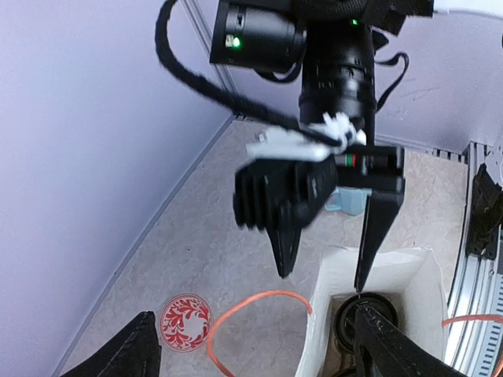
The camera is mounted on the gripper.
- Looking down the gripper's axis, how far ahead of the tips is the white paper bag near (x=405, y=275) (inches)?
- about 6.8 in
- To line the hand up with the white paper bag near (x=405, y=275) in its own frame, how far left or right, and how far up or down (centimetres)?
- right: 20.4 cm / down: 15.6 cm
